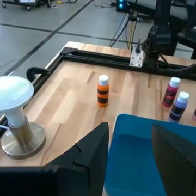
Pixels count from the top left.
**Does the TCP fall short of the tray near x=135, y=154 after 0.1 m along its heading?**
Yes.

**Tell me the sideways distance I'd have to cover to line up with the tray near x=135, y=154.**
That's 4.2 cm to the right.

